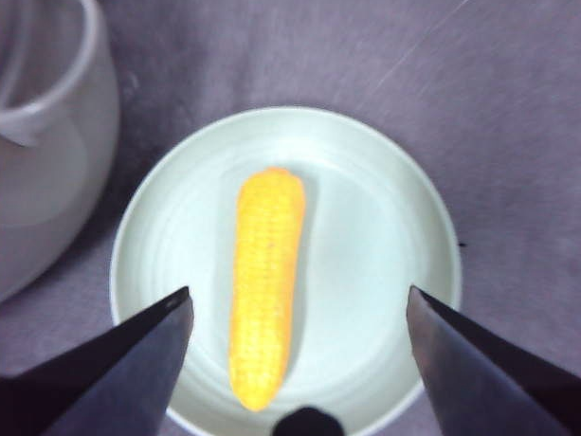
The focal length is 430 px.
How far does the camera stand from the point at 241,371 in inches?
8.96

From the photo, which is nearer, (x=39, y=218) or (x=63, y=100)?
(x=63, y=100)

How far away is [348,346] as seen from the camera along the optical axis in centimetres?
25.8

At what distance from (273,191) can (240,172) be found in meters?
0.05

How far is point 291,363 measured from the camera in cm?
25.7

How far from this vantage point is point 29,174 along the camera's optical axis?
7.76 inches

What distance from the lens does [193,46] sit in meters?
0.31

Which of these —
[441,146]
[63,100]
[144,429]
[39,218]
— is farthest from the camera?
[441,146]

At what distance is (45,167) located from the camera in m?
0.20

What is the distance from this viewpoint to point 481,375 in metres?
0.08

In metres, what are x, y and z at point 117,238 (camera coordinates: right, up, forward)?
(-0.101, -0.012, 0.253)

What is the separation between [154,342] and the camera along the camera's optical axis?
9.1cm

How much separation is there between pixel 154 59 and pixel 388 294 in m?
0.23

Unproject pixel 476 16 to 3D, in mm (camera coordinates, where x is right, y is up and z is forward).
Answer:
(136, 147, 310)

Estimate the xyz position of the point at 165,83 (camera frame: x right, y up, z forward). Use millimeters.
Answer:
(-88, 95, 304)

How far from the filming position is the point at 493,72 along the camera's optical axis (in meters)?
0.30

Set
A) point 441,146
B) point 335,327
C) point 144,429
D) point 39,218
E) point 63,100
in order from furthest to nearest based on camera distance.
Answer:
1. point 441,146
2. point 335,327
3. point 39,218
4. point 63,100
5. point 144,429

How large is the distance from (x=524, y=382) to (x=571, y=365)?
238 mm

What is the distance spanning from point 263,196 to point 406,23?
0.582ft

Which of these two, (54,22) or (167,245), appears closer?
(54,22)

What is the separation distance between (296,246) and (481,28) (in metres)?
0.21

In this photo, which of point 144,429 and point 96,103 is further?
point 96,103

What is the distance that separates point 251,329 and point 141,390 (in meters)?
0.15
